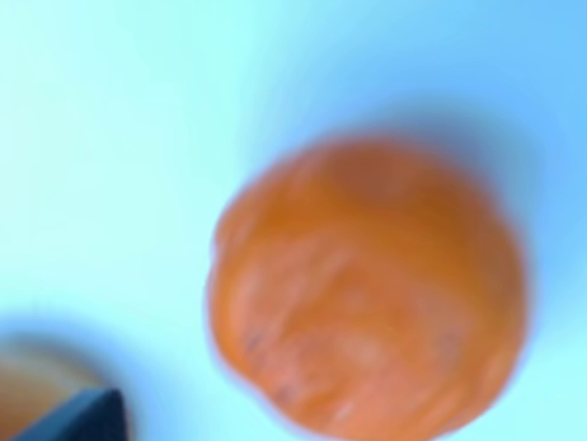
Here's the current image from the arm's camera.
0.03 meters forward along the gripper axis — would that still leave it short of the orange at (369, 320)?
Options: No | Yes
Yes
